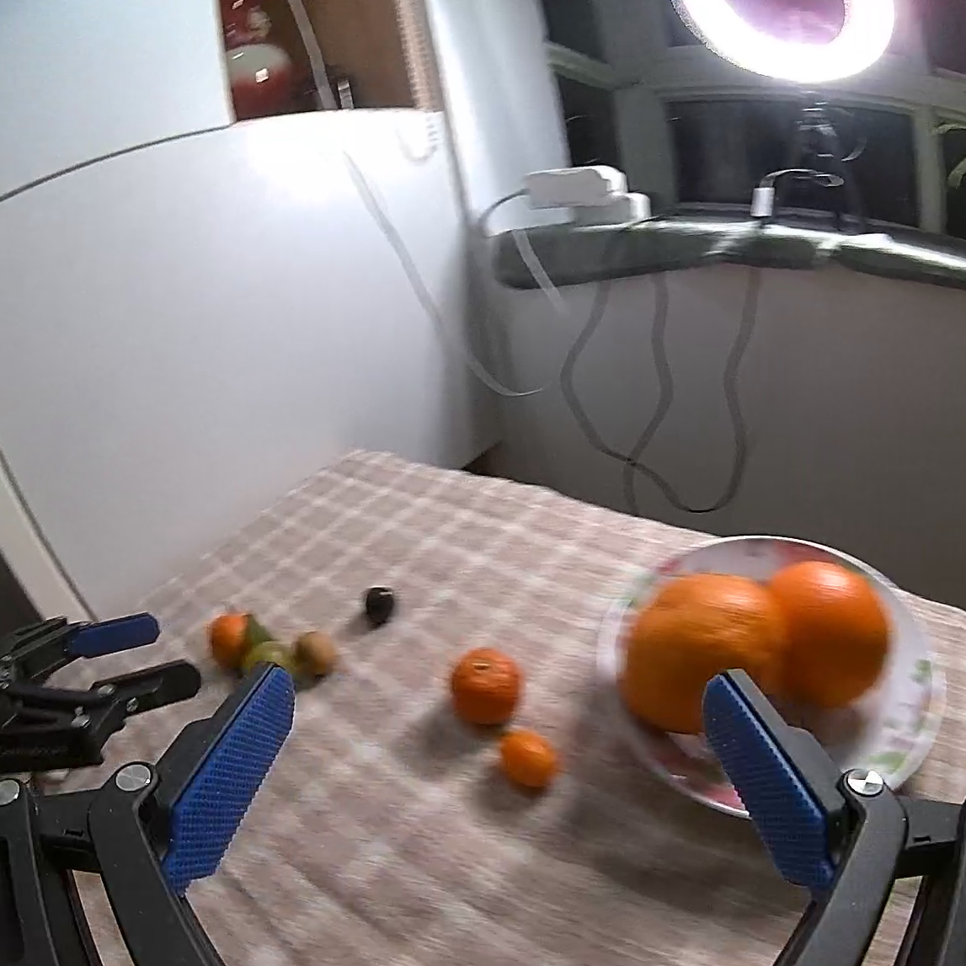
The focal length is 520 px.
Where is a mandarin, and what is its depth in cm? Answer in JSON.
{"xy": [486, 696], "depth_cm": 23.8}
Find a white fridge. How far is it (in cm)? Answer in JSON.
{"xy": [196, 329], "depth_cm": 40.5}
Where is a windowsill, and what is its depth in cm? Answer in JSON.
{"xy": [744, 238], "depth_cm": 43.2}
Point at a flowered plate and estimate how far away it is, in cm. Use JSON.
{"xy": [912, 726], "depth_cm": 16.4}
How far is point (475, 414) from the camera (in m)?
0.754
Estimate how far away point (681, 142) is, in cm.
98.6
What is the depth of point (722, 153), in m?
0.951
